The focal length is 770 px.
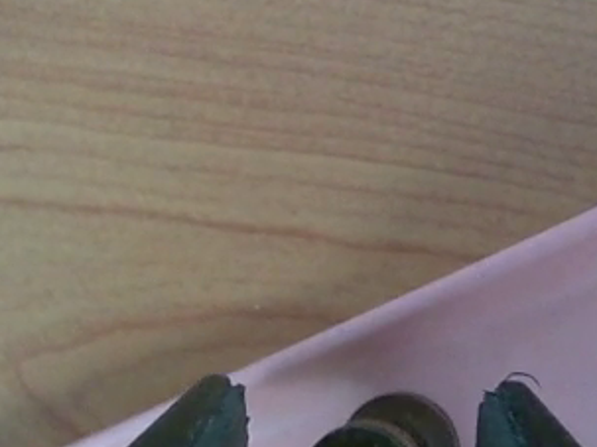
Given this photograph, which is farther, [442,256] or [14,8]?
[14,8]

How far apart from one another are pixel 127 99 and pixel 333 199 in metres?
0.043

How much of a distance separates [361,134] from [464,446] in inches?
1.97

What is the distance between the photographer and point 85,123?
0.140 metres

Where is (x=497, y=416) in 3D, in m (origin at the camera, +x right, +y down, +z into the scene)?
(0.022, 0.021, 0.085)

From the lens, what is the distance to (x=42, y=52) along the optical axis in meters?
0.145

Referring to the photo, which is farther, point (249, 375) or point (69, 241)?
point (69, 241)

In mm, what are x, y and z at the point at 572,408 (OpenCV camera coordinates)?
(39, 26, 109)

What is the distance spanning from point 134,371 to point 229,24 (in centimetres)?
6.1

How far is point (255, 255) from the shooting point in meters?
0.128

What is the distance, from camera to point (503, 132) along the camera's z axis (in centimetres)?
11.9

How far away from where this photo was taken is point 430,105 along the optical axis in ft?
0.403

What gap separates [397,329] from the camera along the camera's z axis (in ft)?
0.365

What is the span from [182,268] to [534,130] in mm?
62

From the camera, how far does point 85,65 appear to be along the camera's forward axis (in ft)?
0.466

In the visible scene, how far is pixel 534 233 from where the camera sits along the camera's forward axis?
0.379 feet

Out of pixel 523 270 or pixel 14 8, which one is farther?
pixel 14 8

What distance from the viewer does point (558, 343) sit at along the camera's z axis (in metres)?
0.110

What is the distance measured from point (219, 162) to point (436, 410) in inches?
2.12

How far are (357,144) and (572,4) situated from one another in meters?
0.041

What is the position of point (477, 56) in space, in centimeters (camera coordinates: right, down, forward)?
(2.9, -2.7, 12.2)
